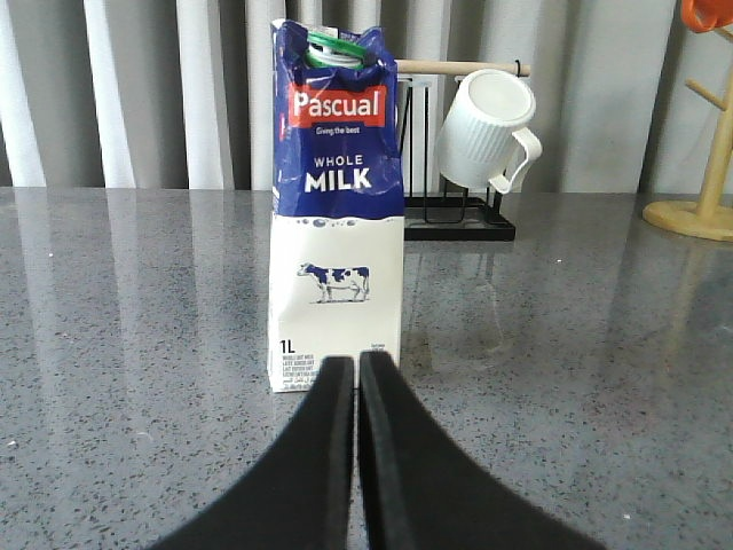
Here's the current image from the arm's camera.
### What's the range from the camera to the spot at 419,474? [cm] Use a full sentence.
The spot at 419,474 lies at roughly 7.1 centimetres from the camera.

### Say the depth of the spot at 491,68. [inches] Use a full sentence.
The spot at 491,68 lies at roughly 23.2 inches from the camera.

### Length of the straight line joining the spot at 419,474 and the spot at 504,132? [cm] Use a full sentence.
distance from the spot at 419,474 to the spot at 504,132 is roughly 49.1 centimetres

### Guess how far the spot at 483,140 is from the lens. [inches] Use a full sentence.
Relative to the camera, the spot at 483,140 sits at a depth of 21.2 inches.

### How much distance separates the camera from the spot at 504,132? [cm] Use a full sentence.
From the viewpoint of this photo, the spot at 504,132 is 52.7 centimetres away.

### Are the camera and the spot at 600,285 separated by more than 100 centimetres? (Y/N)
N.

